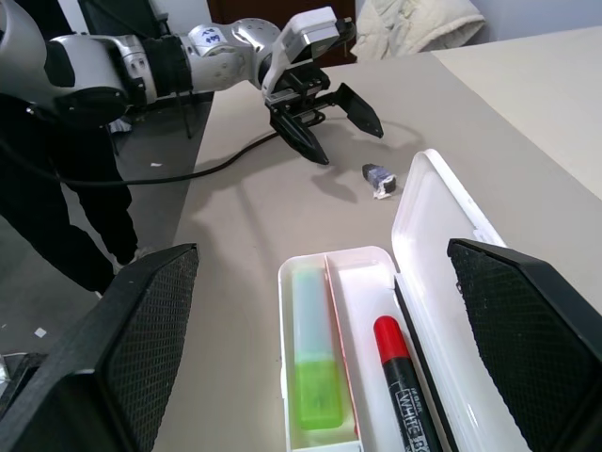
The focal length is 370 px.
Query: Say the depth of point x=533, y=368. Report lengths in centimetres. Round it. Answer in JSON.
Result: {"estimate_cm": 7}
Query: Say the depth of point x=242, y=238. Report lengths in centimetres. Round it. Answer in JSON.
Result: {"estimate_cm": 37}
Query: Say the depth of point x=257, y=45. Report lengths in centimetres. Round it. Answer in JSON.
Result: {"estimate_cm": 38}
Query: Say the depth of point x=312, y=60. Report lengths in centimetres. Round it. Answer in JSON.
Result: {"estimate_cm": 37}
